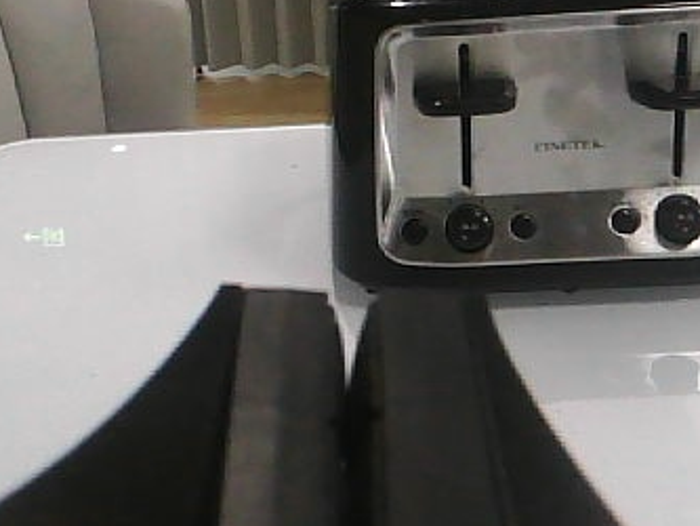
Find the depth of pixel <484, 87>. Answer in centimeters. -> Roughly 54.0cm.
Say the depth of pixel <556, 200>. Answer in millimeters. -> Roughly 573mm.
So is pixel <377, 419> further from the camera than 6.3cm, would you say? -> Yes.
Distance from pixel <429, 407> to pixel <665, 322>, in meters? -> Roughly 0.502m.
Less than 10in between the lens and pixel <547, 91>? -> No.
